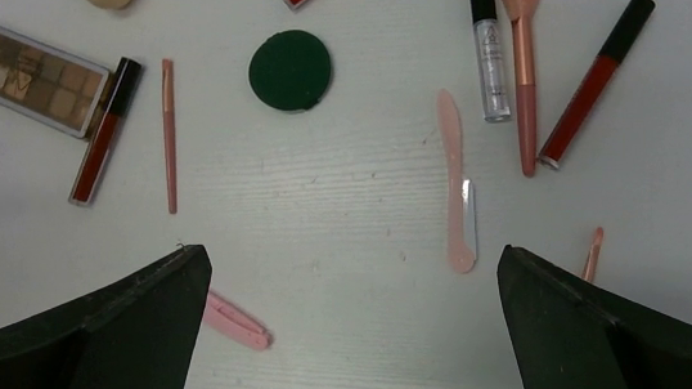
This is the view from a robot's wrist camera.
Suppose I flip the picture like a mirror. Where does the brown palette land relative to the dark-red lip gloss tube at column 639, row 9: left or right?
right

Suppose a hand presses on the camera-view left side of the dark-red lip gloss tube and shoves it sideways; will the dark-red lip gloss tube go away from the gripper or toward the gripper?
away from the gripper

If you push the brown palette toward the centre of the photo, on which side of it are you, left or right?
left

